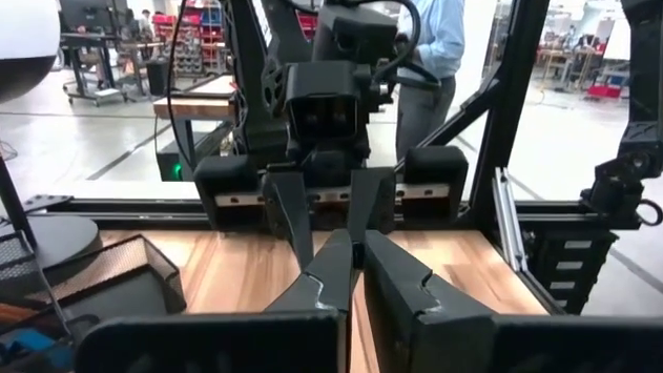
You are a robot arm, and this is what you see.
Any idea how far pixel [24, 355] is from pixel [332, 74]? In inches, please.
14.1
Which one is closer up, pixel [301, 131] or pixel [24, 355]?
pixel [301, 131]
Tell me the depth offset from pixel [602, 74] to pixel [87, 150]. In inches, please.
-57.4
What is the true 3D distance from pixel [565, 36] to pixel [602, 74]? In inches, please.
29.1
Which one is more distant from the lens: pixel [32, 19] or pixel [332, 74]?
pixel [32, 19]
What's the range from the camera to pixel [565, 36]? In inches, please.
181.6
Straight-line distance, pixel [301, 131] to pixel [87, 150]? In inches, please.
146.7
